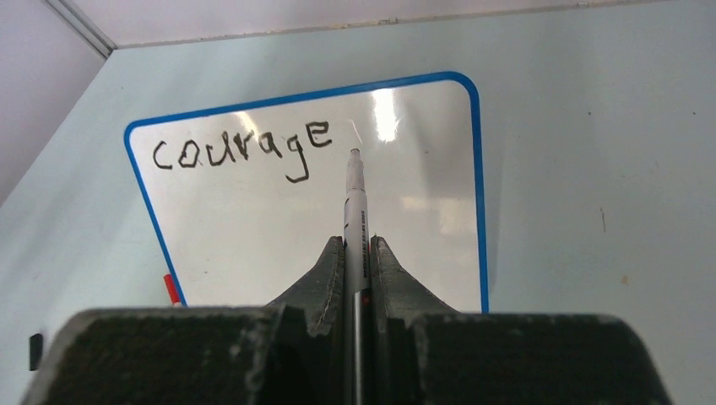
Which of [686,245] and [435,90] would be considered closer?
[435,90]

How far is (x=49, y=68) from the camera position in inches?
26.96

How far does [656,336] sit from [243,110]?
1.236 feet

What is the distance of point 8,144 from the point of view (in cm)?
63.8

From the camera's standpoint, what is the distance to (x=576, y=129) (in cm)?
39.7

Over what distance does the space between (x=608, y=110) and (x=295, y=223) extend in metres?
0.362

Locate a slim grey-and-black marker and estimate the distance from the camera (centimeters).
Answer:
(355, 194), 15.6 centimeters

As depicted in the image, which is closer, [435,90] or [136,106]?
[435,90]

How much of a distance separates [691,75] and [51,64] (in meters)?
1.006

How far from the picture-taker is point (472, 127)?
249 millimetres

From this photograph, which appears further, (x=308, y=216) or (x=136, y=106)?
(x=136, y=106)

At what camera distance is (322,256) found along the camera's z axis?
120 millimetres

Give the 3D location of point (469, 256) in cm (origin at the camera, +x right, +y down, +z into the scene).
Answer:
(8.5, 4.1, 28.5)

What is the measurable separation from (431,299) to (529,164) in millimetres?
354

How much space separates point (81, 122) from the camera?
25.58 inches

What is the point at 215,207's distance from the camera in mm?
321

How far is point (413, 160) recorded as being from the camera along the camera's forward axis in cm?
26.6

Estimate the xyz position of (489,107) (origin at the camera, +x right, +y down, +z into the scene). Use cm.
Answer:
(15.6, -11.7, 44.1)
